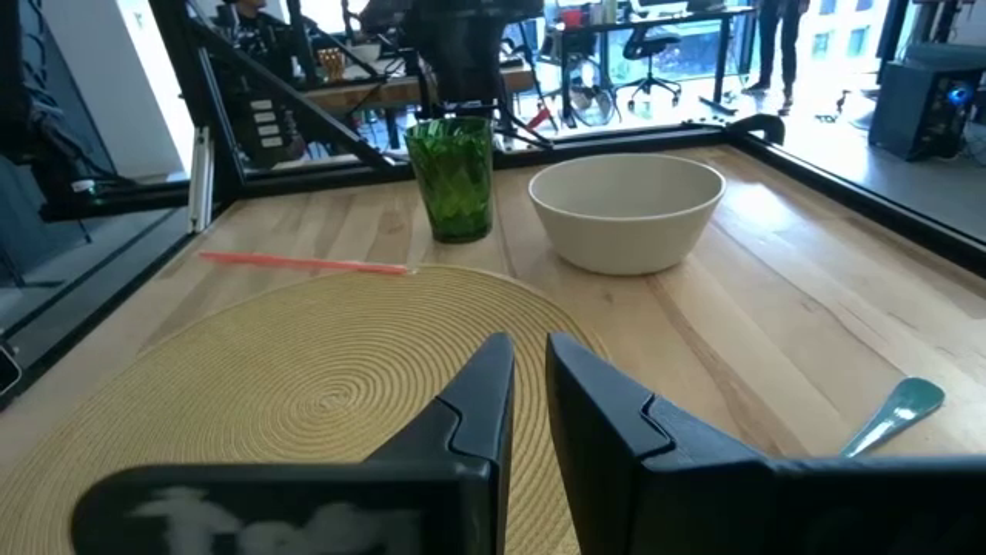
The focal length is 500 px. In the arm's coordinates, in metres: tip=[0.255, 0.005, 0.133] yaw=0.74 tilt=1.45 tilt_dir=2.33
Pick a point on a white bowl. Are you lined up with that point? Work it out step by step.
White bowl: at (624, 205)
Spot straight below the gripper: below the image
Offset right in the image ~ 0.109 m
Offset up in the image ~ 0.401 m
Image right, in the arm's axes = (cos(yaw), sin(yaw)) = (cos(0.74), sin(0.74)) = (0.738, 0.674)
Image up, in the arm's axes = (-sin(yaw), cos(yaw)) = (-0.674, 0.738)
Move = offset right * image right + offset up * image up = 0.109 * (0.738, 0.674) + 0.401 * (-0.674, 0.738) = (-0.190, 0.369) m
New position = tip + move = (0.255, 0.005) + (-0.190, 0.369) = (0.065, 0.374) m
Length of the move = sqrt((-0.190)**2 + 0.369**2) = 0.415 m
Lined up (within 0.02 m)? 0.415 >= 0.02, so no
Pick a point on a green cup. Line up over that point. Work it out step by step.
Green cup: at (450, 144)
Spot straight below the gripper: below the image
Offset right in the image ~ -0.054 m
Offset up in the image ~ 0.371 m
Image right, in the arm's axes = (cos(yaw), sin(yaw)) = (cos(0.74), sin(0.74)) = (0.738, 0.674)
Image up, in the arm's axes = (-sin(yaw), cos(yaw)) = (-0.674, 0.738)
Move = offset right * image right + offset up * image up = -0.054 * (0.738, 0.674) + 0.371 * (-0.674, 0.738) = (-0.290, 0.237) m
New position = tip + move = (0.255, 0.005) + (-0.290, 0.237) = (-0.035, 0.242) m
Length of the move = sqrt((-0.290)**2 + 0.237**2) = 0.375 m
Lined up already (within 0.02 m)? 0.375 >= 0.02, so no
